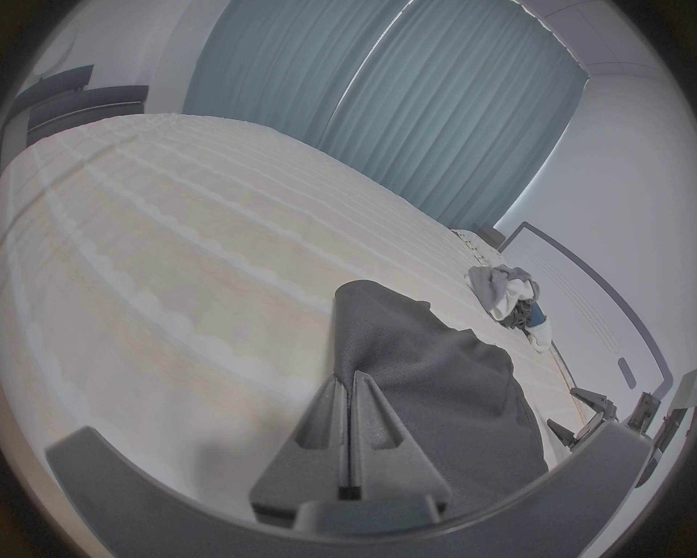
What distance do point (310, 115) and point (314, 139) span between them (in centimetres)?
20.6

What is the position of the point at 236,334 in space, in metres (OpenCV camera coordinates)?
(-0.071, 0.036, 0.109)

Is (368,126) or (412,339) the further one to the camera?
(368,126)

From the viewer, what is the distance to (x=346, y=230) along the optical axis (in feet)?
0.986

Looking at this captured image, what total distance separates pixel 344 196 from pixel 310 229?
254 millimetres

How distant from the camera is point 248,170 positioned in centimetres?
29.7

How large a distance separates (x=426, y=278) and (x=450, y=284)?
96 mm

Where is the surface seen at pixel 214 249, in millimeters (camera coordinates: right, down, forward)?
(-118, -27, 145)

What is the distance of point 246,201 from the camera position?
0.726ft

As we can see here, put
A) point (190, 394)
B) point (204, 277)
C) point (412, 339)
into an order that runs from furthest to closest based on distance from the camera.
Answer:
point (412, 339), point (204, 277), point (190, 394)

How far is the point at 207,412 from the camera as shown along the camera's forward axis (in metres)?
0.069

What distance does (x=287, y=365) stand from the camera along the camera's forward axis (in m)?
0.112

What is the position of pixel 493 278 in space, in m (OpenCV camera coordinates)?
(0.387, -0.001, 0.421)

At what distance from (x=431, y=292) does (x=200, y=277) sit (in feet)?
1.003

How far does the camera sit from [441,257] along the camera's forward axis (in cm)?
51.2

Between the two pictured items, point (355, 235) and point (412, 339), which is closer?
point (412, 339)

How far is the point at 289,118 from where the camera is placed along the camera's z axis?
1.224 meters

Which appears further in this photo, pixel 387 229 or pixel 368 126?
pixel 368 126

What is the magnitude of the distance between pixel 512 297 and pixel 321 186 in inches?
21.41

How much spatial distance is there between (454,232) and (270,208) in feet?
4.605

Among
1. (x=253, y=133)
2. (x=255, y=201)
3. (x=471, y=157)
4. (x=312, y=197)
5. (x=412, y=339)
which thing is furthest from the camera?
(x=471, y=157)

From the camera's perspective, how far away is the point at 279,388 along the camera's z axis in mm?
99

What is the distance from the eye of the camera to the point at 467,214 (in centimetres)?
148.3
